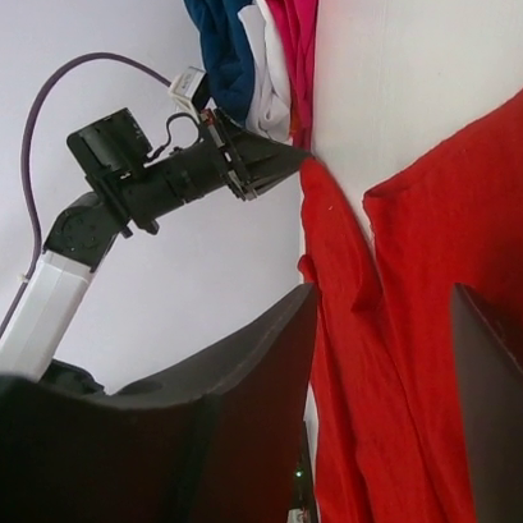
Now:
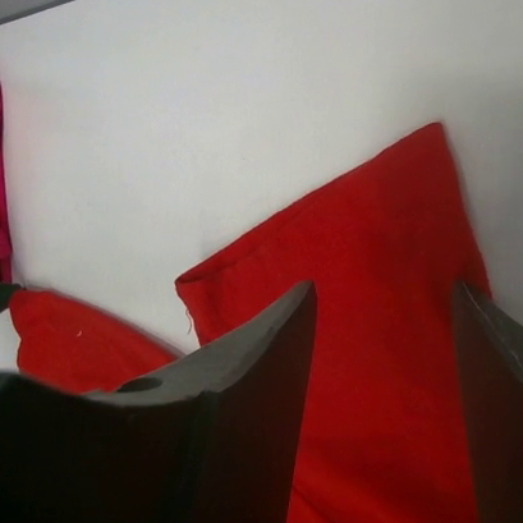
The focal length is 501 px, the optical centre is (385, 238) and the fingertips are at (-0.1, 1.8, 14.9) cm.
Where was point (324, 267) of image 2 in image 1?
[467, 214]
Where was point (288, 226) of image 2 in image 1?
[447, 160]
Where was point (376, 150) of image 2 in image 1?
out of view
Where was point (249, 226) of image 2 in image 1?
[425, 150]
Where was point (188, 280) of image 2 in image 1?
[375, 195]
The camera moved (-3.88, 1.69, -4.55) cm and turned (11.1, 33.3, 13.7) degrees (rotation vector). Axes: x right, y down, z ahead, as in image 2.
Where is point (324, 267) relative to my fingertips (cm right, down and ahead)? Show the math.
In image 1: (467, 214)
Lens distortion: small
Corrected for the turn = (467, 214) rotated by (-11.1, -33.3, -13.7) degrees = (167, 333)
Parallax in x = 167 - 324 = -157 px
Pixels from centre = 167 - 385 = -218 px
Depth = (focal length · move right - pixels from centre · move ahead) / parallax = (501 · (-3.88) - (-218) · (-4.55)) / (-157) = (-1943.88 - 991.9) / (-157) = -2935.78 / (-157) = 18.7 cm
Right of the camera = (x - centre x) · depth / focal length = (324 - 385) · 18.7 / 501 = -2.3 cm
Down from the camera = (y - centre y) · depth / focal length = (267 - 238) · 18.7 / 501 = 1.1 cm
Offset = (right, down, depth) - fingertips = (-2.3, 1.1, 18.7) - (-0.1, 1.8, 14.9) = (-2.2, -0.7, 3.8) cm
If I closed now, would that point be between the fingertips? no
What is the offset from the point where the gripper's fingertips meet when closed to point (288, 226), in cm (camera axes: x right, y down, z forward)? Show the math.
In image 1: (447, 160)
Lens distortion: small
Corrected for the turn = (447, 160) rotated by (-11.1, -33.3, -13.7) degrees = (130, 281)
Parallax in x = 130 - 288 = -158 px
Pixels from centre = 130 - 385 = -255 px
Depth = (focal length · move right - pixels from centre · move ahead) / parallax = (501 · (-3.88) - (-255) · (-4.55)) / (-158) = (-1943.88 - 1160.25) / (-158) = -3104.13 / (-158) = 19.6 cm
Right of the camera = (x - centre x) · depth / focal length = (288 - 385) · 19.6 / 501 = -3.8 cm
Down from the camera = (y - centre y) · depth / focal length = (226 - 238) · 19.6 / 501 = -0.5 cm
Offset = (right, down, depth) - fingertips = (-3.8, -0.5, 19.6) - (-0.1, 1.8, 14.9) = (-3.7, -2.3, 4.7) cm
If I closed now, would that point be between the fingertips? no
